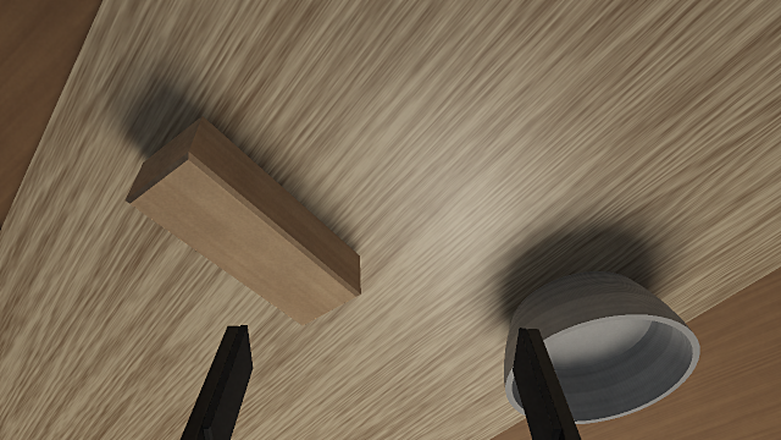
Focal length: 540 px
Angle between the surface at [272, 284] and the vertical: 90°
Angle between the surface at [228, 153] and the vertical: 0°
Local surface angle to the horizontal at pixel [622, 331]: 0°
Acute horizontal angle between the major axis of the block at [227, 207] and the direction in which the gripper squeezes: 53°
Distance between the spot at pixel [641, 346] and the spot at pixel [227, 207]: 18.9 centimeters
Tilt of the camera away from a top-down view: 41°
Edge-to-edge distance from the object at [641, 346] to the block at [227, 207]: 6.7 centimeters
